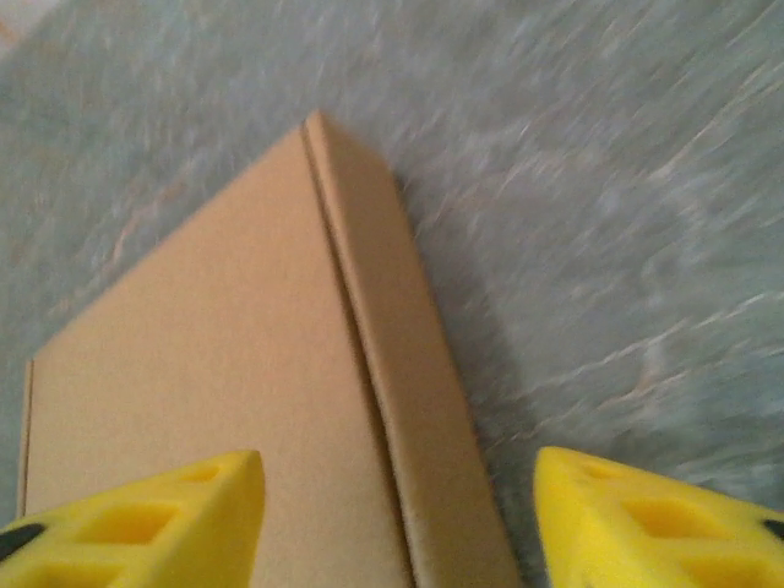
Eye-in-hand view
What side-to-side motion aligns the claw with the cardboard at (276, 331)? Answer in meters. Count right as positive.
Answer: -0.034
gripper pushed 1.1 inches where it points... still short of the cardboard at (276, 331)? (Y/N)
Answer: Y.
